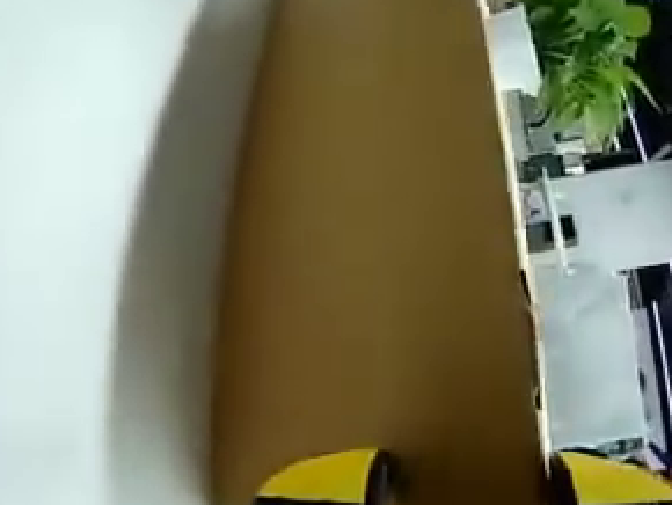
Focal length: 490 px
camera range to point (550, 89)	71.1 centimetres
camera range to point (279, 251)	17.5 centimetres
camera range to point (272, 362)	16.0 centimetres
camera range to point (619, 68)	66.5 centimetres
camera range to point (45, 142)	12.9 centimetres
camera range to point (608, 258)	431.8 centimetres
